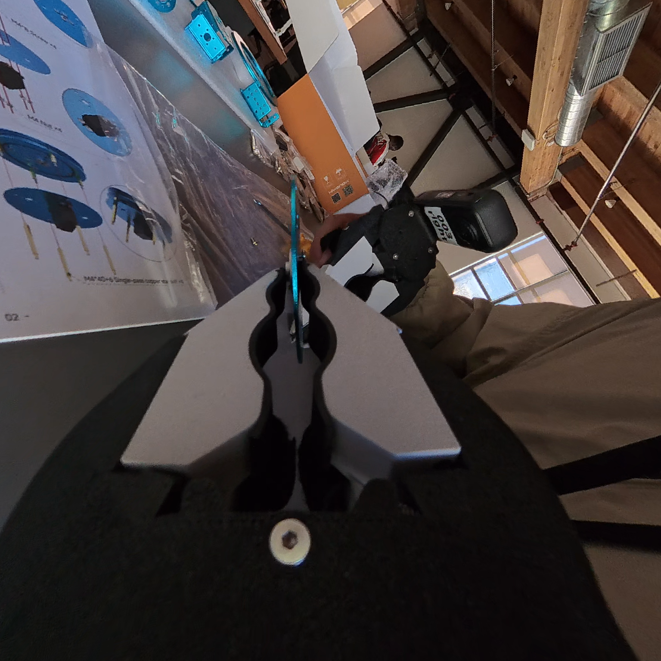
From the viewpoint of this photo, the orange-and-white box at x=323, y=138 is sixty-one centimetres away.
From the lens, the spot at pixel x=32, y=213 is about twelve centimetres away.
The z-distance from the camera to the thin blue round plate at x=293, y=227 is twelve centimetres.
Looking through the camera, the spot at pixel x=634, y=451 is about twenty-four centimetres away.
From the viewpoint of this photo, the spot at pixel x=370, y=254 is thirty centimetres away.
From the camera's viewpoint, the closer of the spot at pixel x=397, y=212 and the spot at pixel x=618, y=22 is the spot at pixel x=397, y=212.
